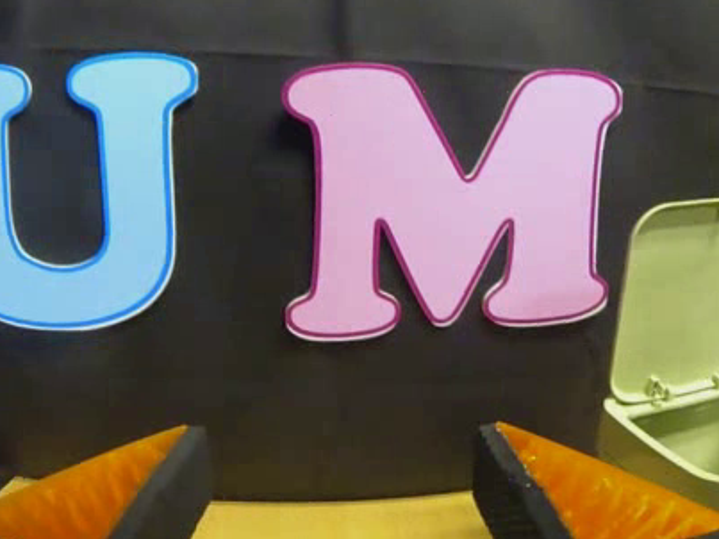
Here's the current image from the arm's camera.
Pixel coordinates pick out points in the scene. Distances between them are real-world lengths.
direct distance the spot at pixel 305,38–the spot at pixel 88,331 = 0.411m.
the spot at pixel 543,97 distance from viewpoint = 0.557m.
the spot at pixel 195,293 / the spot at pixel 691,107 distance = 0.614m.
